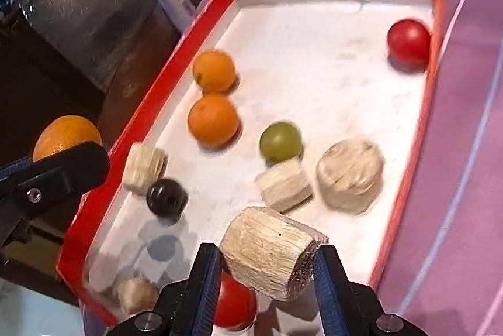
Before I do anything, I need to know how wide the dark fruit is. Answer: 2.7 centimeters
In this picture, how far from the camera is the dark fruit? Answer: 22.5 centimeters
